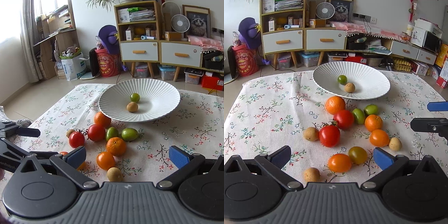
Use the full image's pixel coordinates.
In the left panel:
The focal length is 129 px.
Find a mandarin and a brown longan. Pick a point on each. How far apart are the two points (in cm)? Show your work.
Mandarin: at (116, 146), depth: about 22.6 cm
Brown longan: at (132, 107), depth: about 31.6 cm
Offset in the image plane: about 8.3 cm
Depth offset = 31.6 - 22.6 = 9.0 cm
Straight-line distance = sqrt(offset in the image plane^2 + depth offset^2) = sqrt(8.3^2 + 9.0^2) = 12.2 cm
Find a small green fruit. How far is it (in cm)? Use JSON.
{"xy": [135, 97], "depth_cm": 34.4}
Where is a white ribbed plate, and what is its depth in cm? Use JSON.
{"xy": [159, 106], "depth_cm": 31.5}
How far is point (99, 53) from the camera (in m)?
1.251
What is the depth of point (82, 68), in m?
1.531
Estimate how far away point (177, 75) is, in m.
1.112
